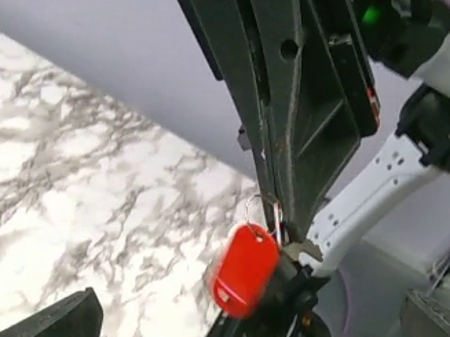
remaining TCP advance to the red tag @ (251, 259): 5.5 centimeters
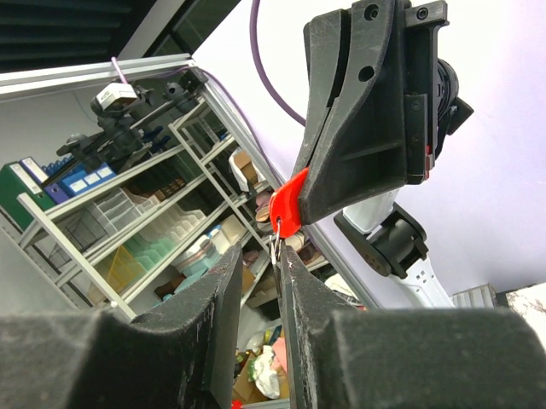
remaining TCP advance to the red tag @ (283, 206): 1.0 centimeters
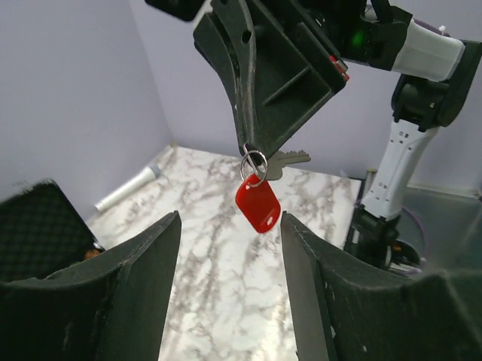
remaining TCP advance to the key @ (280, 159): 3.5 centimeters
